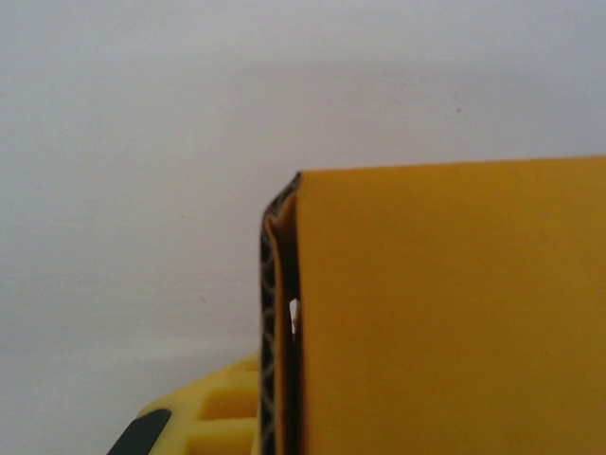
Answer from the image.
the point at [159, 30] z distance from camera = 22 centimeters
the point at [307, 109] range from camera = 22 centimeters
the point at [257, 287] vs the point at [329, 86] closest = the point at [257, 287]
